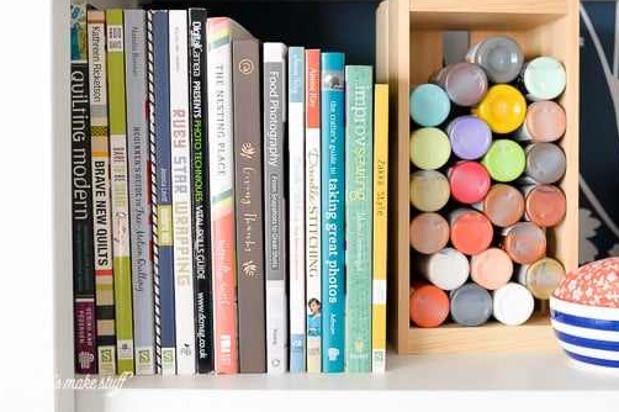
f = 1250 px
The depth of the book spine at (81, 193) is 84.2 cm.
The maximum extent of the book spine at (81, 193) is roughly 24.6 cm.
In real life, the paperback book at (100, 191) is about 24.6 cm long.
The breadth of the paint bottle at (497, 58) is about 3.6 cm.
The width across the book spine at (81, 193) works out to 1.2 cm.
